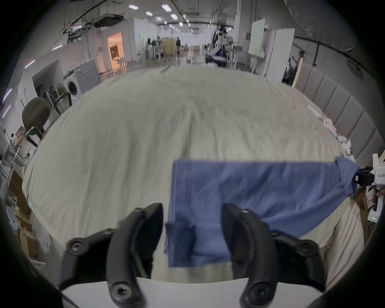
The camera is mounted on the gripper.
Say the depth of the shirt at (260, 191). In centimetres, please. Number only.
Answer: 14.7
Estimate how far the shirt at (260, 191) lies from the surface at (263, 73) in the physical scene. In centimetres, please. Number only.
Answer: 410.9
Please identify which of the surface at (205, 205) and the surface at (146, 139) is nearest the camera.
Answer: surface at (205, 205)
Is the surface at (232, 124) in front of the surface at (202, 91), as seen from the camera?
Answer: yes
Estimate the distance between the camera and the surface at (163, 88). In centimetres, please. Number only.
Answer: 38.9
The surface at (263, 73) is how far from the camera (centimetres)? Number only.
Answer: 252.4
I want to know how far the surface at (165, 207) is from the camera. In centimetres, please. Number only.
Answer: 14.5
